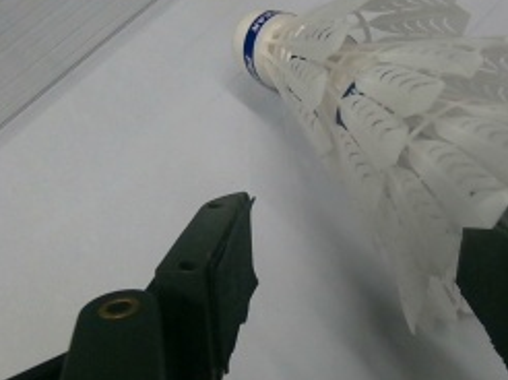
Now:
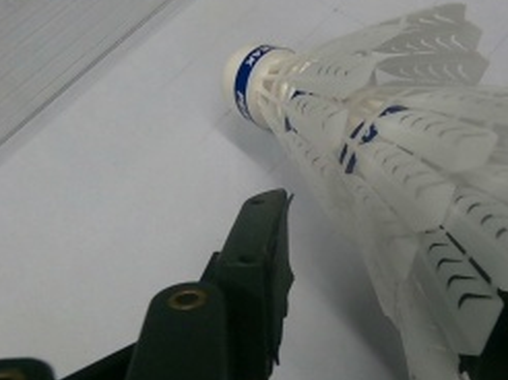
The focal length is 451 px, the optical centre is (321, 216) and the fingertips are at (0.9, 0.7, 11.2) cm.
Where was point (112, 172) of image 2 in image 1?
[135, 126]
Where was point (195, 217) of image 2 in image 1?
[207, 167]
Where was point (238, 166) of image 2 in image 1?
[246, 122]
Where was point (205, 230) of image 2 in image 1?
[219, 177]
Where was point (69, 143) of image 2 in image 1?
[96, 100]
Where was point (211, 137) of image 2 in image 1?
[223, 96]
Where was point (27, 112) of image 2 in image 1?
[59, 72]
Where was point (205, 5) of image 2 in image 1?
out of view
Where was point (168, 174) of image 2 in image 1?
[184, 129]
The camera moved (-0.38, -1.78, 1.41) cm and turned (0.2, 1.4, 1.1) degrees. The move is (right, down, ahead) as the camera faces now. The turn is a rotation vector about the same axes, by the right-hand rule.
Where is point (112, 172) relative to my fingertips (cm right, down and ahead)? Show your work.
In image 1: (135, 126)
Lens distortion: small
Without the rotation = (135, 126) rotated by (-0.2, -1.4, -1.1) degrees = (120, 130)
Parallax in y = 130 - 172 = -42 px
Pixels from centre = 130 - 216 = -86 px
Depth = (focal length * move down - pixels from centre * move ahead) / parallax = (451 * (-1.78) - (-86) * 1.41) / (-42) = (-802.78 - (-121.26)) / (-42) = -681.52 / (-42) = 16.2 cm
Right of the camera = (x - centre x) * depth / focal length = (112 - 321) * 16.2 / 451 = -7.5 cm
Down from the camera = (y - centre y) * depth / focal length = (172 - 216) * 16.2 / 451 = -1.6 cm
Offset = (right, down, depth) - fingertips = (-7.5, -1.6, 16.2) - (0.9, 0.7, 11.2) = (-8.4, -2.3, 5.0) cm
Between the fingers? no
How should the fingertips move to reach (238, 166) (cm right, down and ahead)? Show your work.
In image 1: (246, 122)
Lens distortion: small
Without the rotation = (246, 122) rotated by (-0.2, -1.4, -1.1) degrees = (233, 125)
Parallax in y = 125 - 166 = -41 px
Pixels from centre = 125 - 216 = -91 px
Depth = (focal length * move down - pixels from centre * move ahead) / parallax = (451 * (-1.78) - (-91) * 1.41) / (-41) = (-802.78 - (-128.31)) / (-41) = -674.47 / (-41) = 16.5 cm
Right of the camera = (x - centre x) * depth / focal length = (238 - 321) * 16.5 / 451 = -3.0 cm
Down from the camera = (y - centre y) * depth / focal length = (166 - 216) * 16.5 / 451 = -1.8 cm
Offset = (right, down, depth) - fingertips = (-3.0, -1.8, 16.5) - (0.9, 0.7, 11.2) = (-3.9, -2.5, 5.3) cm
Between the fingers? no
